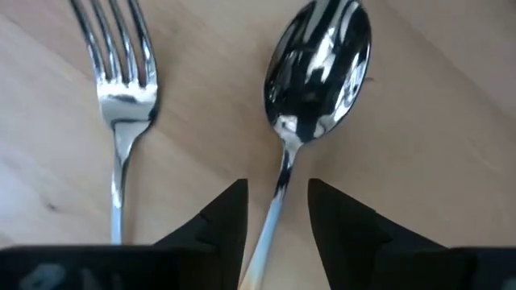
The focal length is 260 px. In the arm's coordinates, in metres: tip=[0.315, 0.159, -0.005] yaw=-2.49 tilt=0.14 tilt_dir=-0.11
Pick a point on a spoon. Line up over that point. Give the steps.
Spoon: at (319, 72)
Spot straight below the gripper: (281, 186)
Error right in the image ≈ 0.012 m
Error up in the image ≈ 0.047 m
Image right, in the arm's axes = (cos(yaw), sin(yaw)) = (cos(-2.49), sin(-2.49)) = (-0.795, -0.606)
Image up, in the arm's axes = (-sin(yaw), cos(yaw)) = (0.606, -0.795)
Move = error right * image right + error up * image up = 0.012 * (-0.795, -0.606) + 0.047 * (0.606, -0.795) = (0.019, -0.045) m
Goal = tip + move = (0.315, 0.159) + (0.019, -0.045) = (0.334, 0.114) m
Distance to move = sqrt(0.019^2 + (-0.045)^2) = 0.049 m
Lined up before moving (within 0.02 m)? 0.049 >= 0.02, so no
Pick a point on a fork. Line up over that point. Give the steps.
Fork: at (121, 72)
Spot straight below the gripper: (281, 186)
Error right in the image ≈ -0.064 m
Error up in the image ≈ 0.046 m
Image right, in the arm's axes = (cos(yaw), sin(yaw)) = (cos(-2.49), sin(-2.49)) = (-0.795, -0.606)
Image up, in the arm's axes = (-sin(yaw), cos(yaw)) = (0.606, -0.795)
Move = error right * image right + error up * image up = -0.064 * (-0.795, -0.606) + 0.046 * (0.606, -0.795) = (0.079, 0.002) m
Goal = tip + move = (0.315, 0.159) + (0.079, 0.002) = (0.394, 0.161) m
Distance to move = sqrt(0.079^2 + 0.002^2) = 0.079 m
Lined up before moving (within 0.02 m)? 0.079 >= 0.02, so no
